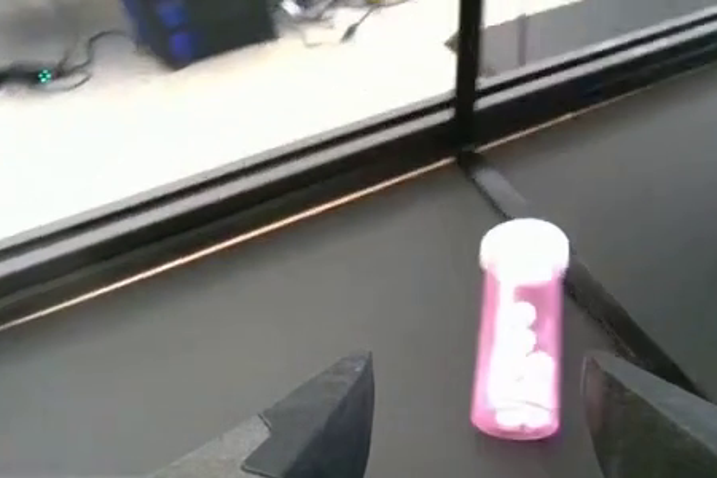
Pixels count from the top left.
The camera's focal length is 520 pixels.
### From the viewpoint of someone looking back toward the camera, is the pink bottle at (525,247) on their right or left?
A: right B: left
B

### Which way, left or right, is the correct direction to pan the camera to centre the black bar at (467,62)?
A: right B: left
A

